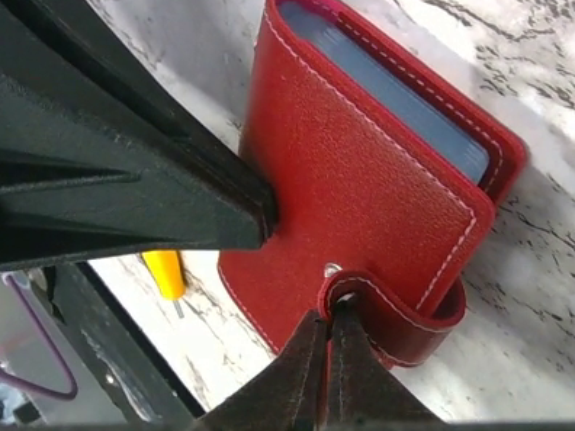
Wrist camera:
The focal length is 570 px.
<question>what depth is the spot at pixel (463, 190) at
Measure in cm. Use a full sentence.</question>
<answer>Along the camera's viewing axis, the spot at pixel (463, 190) is 10.6 centimeters out.</answer>
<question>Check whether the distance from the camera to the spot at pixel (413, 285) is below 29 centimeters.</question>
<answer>Yes.</answer>
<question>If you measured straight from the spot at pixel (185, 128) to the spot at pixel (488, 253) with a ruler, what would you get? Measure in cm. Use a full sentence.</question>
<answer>The spot at pixel (185, 128) and the spot at pixel (488, 253) sit about 8.2 centimeters from each other.</answer>
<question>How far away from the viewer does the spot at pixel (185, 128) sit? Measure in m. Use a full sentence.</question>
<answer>The spot at pixel (185, 128) is at a depth of 0.148 meters.</answer>
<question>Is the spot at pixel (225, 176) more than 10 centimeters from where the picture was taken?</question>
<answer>Yes.</answer>
